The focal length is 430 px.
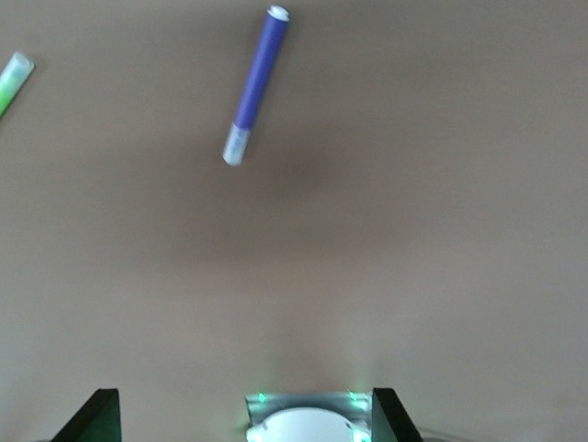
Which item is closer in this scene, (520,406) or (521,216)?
(521,216)

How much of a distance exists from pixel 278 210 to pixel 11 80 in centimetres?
25.7

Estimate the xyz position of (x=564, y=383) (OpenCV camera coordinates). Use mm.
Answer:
(362, 219, 580)

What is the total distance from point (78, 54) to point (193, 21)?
99 mm

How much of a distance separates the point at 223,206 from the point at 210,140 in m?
0.069

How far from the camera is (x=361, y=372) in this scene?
0.570 m

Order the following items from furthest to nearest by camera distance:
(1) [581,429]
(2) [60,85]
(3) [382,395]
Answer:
(1) [581,429] > (2) [60,85] > (3) [382,395]

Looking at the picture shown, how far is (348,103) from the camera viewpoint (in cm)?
36.5

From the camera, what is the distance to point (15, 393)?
61.0cm

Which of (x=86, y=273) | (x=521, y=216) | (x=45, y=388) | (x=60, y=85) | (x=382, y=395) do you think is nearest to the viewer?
(x=382, y=395)

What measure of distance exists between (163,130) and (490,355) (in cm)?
47.4

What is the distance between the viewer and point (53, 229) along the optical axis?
1.436 ft

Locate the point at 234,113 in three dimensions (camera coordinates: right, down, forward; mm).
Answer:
(-52, -92, 369)

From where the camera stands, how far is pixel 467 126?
0.377 m

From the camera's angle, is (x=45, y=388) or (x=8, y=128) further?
(x=45, y=388)

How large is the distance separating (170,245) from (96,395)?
319 millimetres

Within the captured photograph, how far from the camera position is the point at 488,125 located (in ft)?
1.236

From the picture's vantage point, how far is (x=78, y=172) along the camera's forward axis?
1.314ft

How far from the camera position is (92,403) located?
0.132 meters

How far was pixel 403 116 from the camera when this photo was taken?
1.219 feet

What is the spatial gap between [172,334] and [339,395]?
25.0cm

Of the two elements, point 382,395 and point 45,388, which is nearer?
point 382,395

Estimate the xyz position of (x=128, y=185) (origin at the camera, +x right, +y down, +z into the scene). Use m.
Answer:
(-0.161, -0.035, 0.409)
